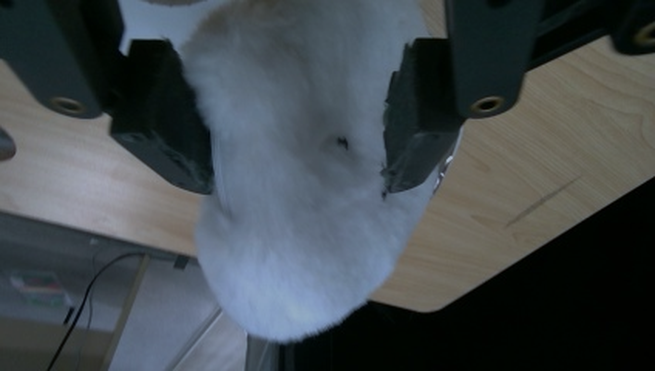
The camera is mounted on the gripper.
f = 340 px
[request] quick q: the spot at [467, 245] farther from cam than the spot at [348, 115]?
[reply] Yes.
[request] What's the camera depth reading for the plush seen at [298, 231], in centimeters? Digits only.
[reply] 8.8
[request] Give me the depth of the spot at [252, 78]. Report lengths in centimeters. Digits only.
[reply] 8.4
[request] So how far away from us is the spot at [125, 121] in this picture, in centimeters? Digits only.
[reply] 6.8
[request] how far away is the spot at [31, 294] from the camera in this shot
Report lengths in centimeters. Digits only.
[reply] 153.3
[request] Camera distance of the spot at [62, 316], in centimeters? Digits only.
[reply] 167.8
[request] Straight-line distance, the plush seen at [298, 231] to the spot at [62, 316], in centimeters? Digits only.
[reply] 217.1
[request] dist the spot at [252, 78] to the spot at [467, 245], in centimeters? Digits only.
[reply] 37.5
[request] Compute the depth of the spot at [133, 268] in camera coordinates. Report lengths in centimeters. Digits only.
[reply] 144.0
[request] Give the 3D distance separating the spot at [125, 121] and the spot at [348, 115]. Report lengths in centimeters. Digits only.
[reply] 5.9
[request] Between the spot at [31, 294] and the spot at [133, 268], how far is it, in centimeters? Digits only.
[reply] 55.1
